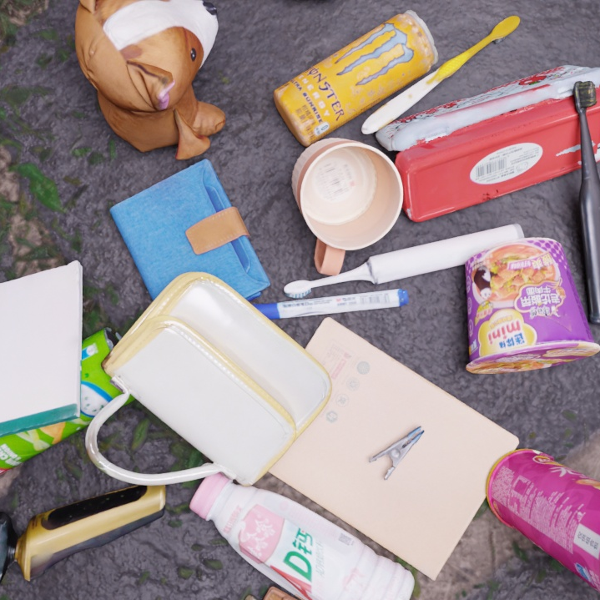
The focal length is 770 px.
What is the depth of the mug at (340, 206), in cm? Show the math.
Edges: (337, 137), (337, 274)
Physical span ≈ 11.7 cm
Span in pixels = 274 - 137 = 137 px
Depth = focal length · physical span / span in pixels = 770 · 11.7 / 137 = 65.8 cm
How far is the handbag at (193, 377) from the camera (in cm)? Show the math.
Edges: (252, 304), (108, 475)
Physical span ≈ 18.2 cm
Span in pixels = √((252 - 108)² + (475 - 304)²) = 224 px
Depth = focal length · physical span / span in pixels = 770 · 18.2 / 224 = 62.6 cm
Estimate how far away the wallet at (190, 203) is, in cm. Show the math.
Edges: (185, 168), (252, 299)
Physical span ≈ 13.3 cm
Span in pixels = √((252 - 185)² + (299 - 168)²) = 147 px
Depth = focal length · physical span / span in pixels = 770 · 13.3 / 147 = 69.7 cm
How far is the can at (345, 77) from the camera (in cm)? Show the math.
Edges: (285, 122), (430, 31)
Physical span ≈ 15.6 cm
Span in pixels = √((430 - 285)² + (122 - 31)²) = 171 px
Depth = focal length · physical span / span in pixels = 770 · 15.6 / 171 = 70.2 cm
